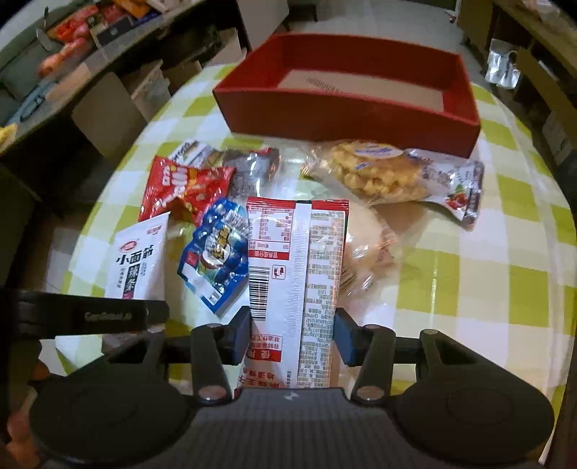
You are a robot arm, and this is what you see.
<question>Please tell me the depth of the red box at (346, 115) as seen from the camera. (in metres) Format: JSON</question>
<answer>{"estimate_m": 0.235}</answer>
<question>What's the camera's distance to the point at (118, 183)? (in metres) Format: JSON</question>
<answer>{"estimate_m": 0.328}</answer>
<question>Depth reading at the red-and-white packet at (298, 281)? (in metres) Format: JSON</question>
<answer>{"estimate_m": 0.139}</answer>
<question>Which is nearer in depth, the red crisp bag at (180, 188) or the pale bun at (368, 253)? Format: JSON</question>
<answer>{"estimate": "pale bun"}</answer>
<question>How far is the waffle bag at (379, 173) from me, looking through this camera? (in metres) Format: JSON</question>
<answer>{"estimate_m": 0.182}</answer>
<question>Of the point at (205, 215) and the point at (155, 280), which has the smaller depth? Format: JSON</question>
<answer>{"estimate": "point at (155, 280)"}</answer>
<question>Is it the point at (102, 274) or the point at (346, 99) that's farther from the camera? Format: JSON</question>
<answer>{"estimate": "point at (102, 274)"}</answer>
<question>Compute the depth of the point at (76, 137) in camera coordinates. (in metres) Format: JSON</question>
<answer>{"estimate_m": 0.303}</answer>
